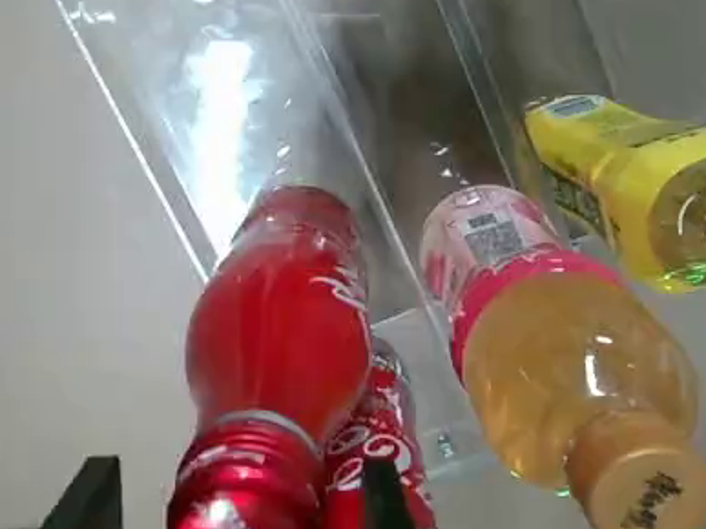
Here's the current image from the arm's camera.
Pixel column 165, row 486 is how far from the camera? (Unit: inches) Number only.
20.2
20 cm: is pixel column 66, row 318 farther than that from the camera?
Yes
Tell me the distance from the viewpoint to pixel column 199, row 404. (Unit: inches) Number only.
6.2
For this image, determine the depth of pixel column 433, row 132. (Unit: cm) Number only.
43.8
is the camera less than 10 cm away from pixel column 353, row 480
No
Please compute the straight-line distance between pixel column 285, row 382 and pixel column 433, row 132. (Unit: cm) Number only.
30.8
